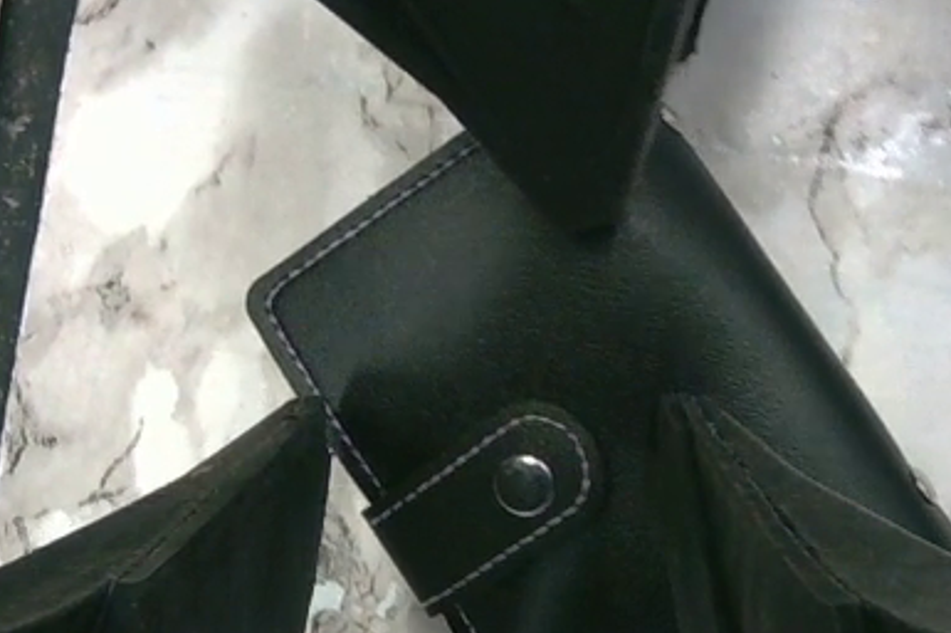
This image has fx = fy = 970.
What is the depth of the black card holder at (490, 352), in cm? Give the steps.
True size: about 7.6 cm
Edge pixels: (400, 566), (794, 301)
Apparent size = sqrt((794 - 400)^2 + (566 - 301)^2) = 475 px
Distance = focal length * true size / apparent size = 970 * 7.6 / 475 = 15.5 cm
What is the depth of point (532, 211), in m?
0.153
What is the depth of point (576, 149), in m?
0.125
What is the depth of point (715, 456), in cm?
11.6
